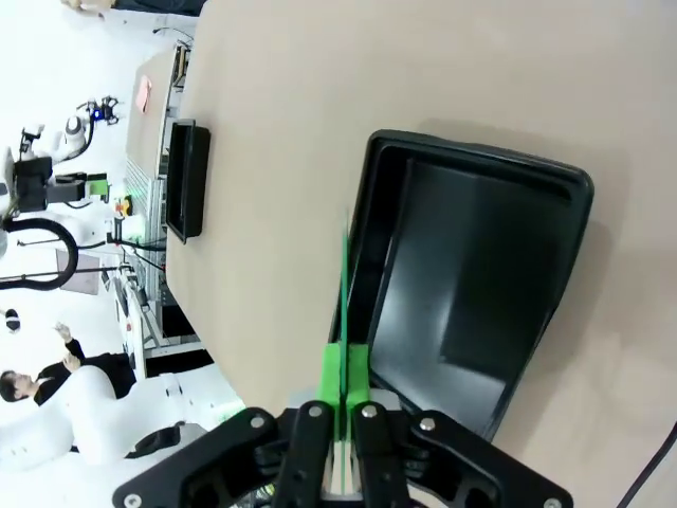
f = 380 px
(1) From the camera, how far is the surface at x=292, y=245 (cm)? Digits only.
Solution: 36.3
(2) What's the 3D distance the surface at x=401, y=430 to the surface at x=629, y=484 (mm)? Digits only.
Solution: 158
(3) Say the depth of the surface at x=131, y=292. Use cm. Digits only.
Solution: 179.6
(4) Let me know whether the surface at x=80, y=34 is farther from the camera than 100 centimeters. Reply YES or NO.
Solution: YES.
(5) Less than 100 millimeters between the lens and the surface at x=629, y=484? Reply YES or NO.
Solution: NO.
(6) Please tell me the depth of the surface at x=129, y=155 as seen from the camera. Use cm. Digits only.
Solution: 204.5
